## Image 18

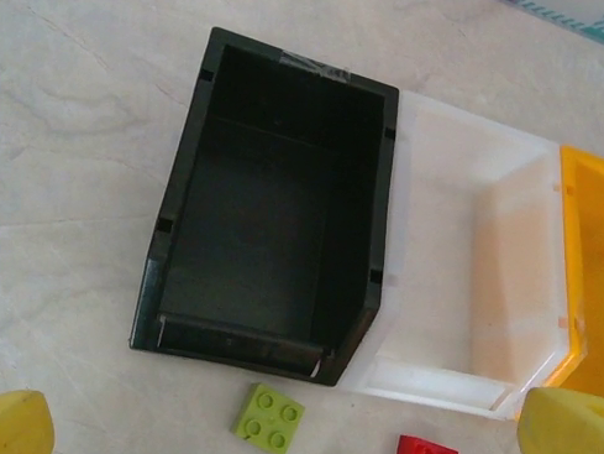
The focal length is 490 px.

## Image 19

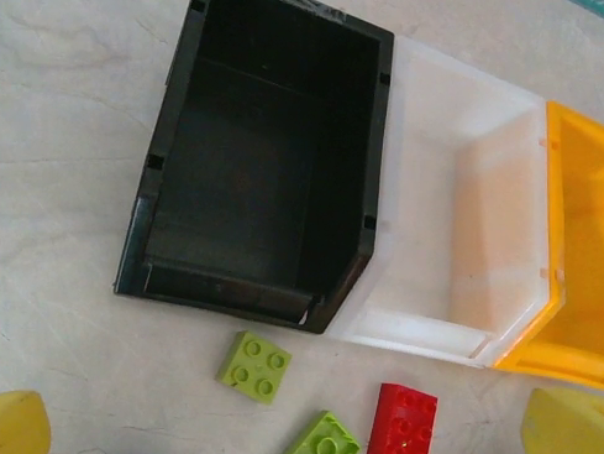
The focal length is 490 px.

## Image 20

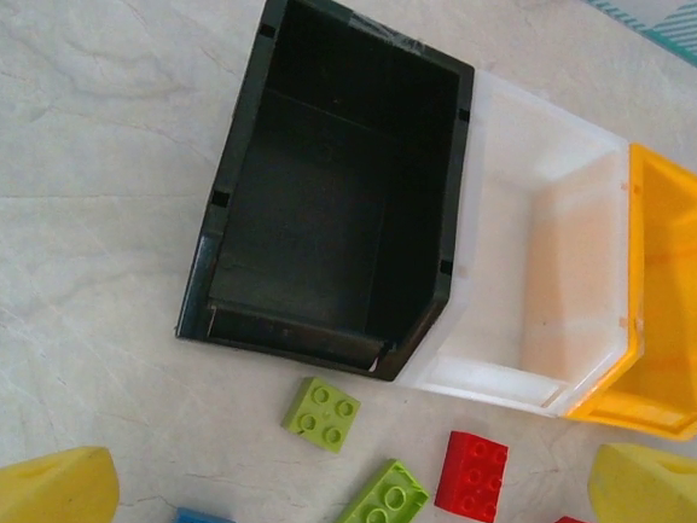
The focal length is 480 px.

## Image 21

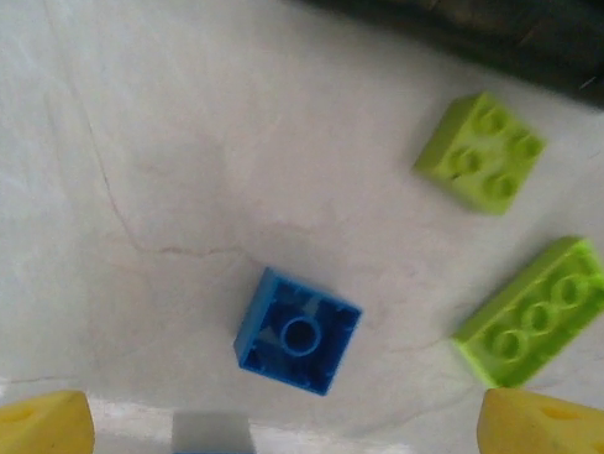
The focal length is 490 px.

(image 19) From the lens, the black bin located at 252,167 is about 32 centimetres away.
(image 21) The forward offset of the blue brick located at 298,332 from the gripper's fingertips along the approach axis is 7 centimetres.
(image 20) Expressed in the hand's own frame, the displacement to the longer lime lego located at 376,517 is 2 centimetres right, 16 centimetres down and 12 centimetres forward.
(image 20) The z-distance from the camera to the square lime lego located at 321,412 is 26 centimetres.
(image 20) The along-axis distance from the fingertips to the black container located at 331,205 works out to 23 centimetres.
